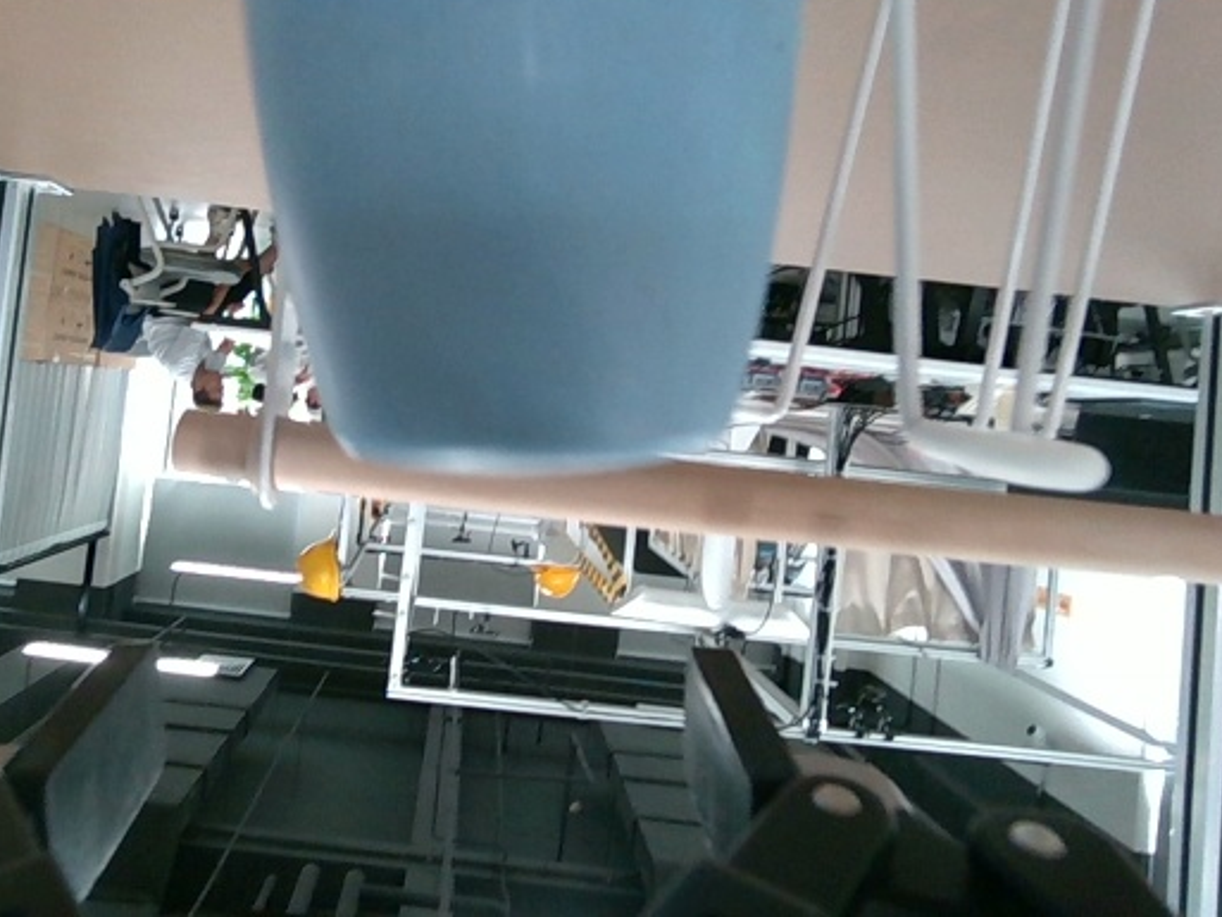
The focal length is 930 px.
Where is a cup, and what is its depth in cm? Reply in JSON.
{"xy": [520, 108], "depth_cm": 11.7}
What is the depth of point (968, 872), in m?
0.10
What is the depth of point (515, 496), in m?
0.17
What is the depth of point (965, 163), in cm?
50.6
